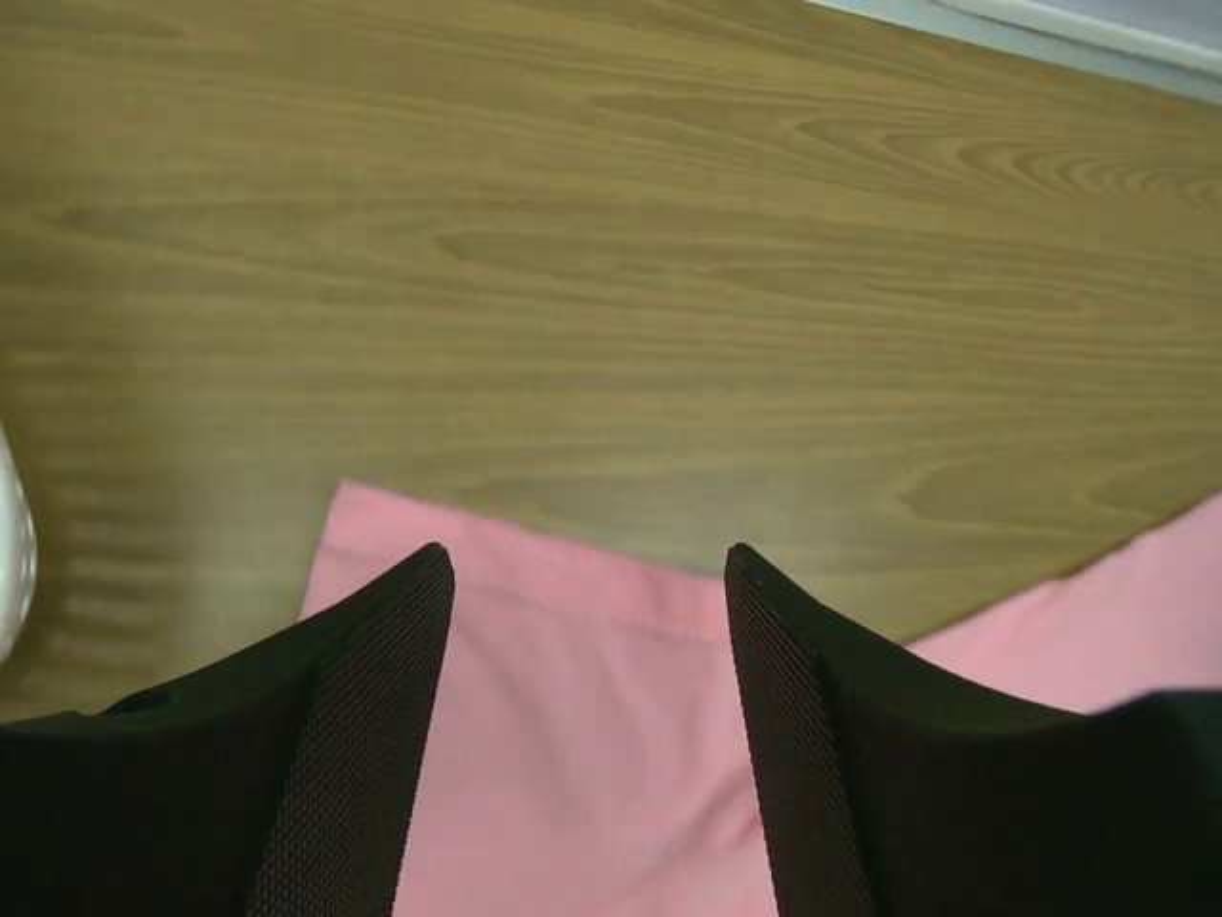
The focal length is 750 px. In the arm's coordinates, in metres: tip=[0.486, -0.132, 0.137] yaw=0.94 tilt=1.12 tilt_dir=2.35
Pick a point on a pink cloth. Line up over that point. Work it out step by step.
Pink cloth: pixel (587, 791)
Spot straight below the gripper: (490, 582)
Gap right in the image ≈ 0.036 m
Gap up in the image ≈ -0.071 m
Image right, in the arm's axes = (cos(yaw), sin(yaw)) = (cos(0.94), sin(0.94)) = (0.590, 0.808)
Image up, in the arm's axes = (-sin(yaw), cos(yaw)) = (-0.808, 0.590)
Move = gap right · image right + gap up · image up = 0.036 · (0.590, 0.808) + (-0.071) · (-0.808, 0.590) = (0.079, -0.013) m
Goal = tip + move = (0.486, -0.132) + (0.079, -0.013) = (0.565, -0.145) m
Length of the move = √(0.079² + (-0.013)²) = 0.080 m
Already lined up (within 0.02 m)? 0.080 ≥ 0.02, so no
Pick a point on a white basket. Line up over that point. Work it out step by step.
White basket: pixel (20, 549)
Spot straight below the gripper: (490, 582)
Gap right in the image ≈ -0.134 m
Gap up in the image ≈ 0.007 m
Image right, in the arm's axes = (cos(yaw), sin(yaw)) = (cos(0.94), sin(0.94)) = (0.590, 0.808)
Image up, in the arm's axes = (-sin(yaw), cos(yaw)) = (-0.808, 0.590)
Move = gap right · image right + gap up · image up = -0.134 · (0.590, 0.808) + 0.007 · (-0.808, 0.590) = (-0.085, -0.104) m
Goal = tip + move = (0.486, -0.132) + (-0.085, -0.104) = (0.401, -0.236) m
Length of the move = √((-0.085)² + (-0.104)²) = 0.134 m
Already lined up (within 0.02 m)? 0.134 ≥ 0.02, so no
